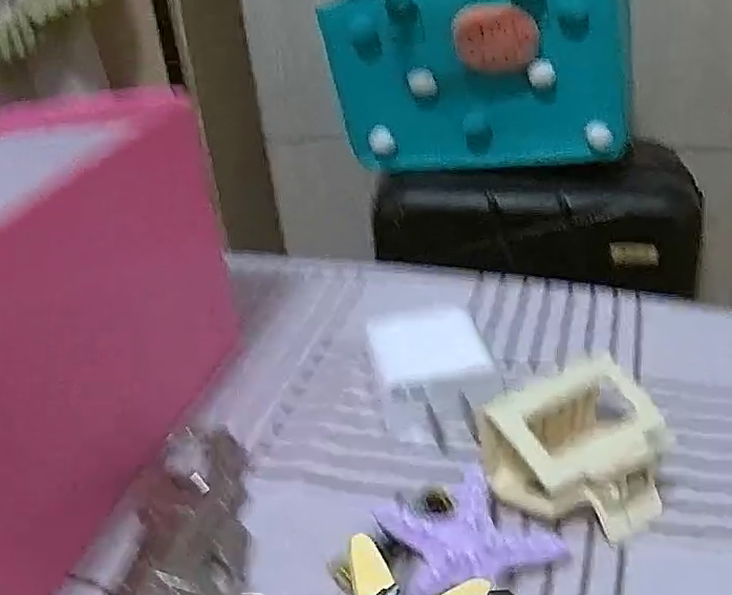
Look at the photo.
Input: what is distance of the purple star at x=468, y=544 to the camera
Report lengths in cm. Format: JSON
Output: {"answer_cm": 21}
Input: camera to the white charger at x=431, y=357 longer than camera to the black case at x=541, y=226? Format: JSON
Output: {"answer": false}
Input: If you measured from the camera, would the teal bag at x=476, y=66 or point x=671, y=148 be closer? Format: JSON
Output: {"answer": "teal bag at x=476, y=66"}
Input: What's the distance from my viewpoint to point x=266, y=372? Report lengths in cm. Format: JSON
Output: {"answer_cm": 32}
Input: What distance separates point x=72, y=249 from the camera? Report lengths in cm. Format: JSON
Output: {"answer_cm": 22}
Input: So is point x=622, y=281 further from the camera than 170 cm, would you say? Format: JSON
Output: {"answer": false}
